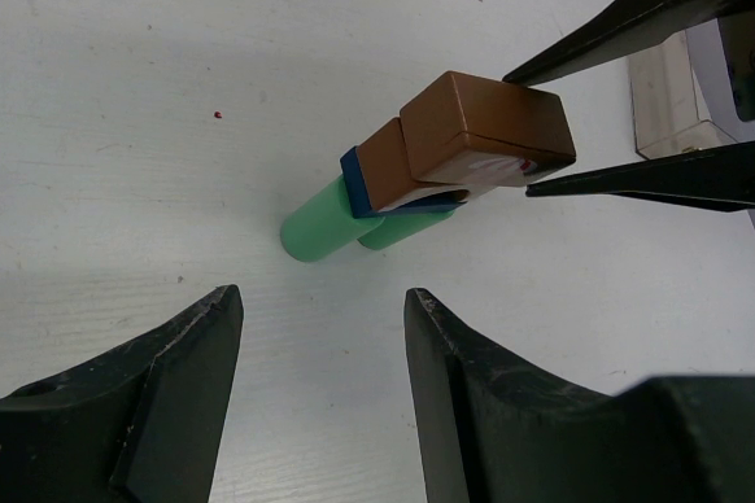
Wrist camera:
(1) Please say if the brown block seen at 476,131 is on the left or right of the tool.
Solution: Right.
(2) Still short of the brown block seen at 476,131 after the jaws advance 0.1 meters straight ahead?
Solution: Nope.
